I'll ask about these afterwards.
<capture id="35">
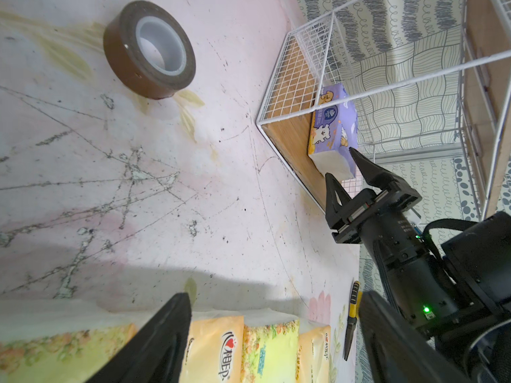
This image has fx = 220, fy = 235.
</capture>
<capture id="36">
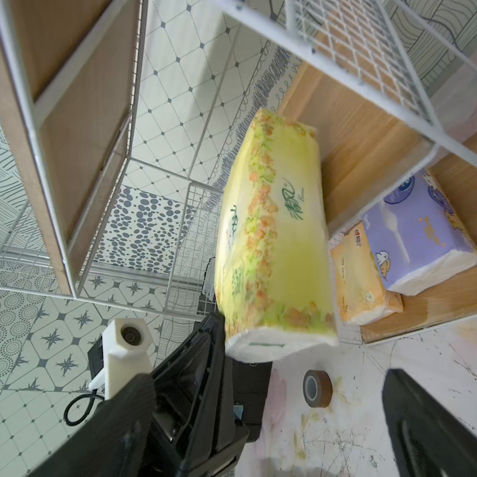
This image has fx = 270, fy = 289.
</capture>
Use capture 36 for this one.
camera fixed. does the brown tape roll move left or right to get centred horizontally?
left

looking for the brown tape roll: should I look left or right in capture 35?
left

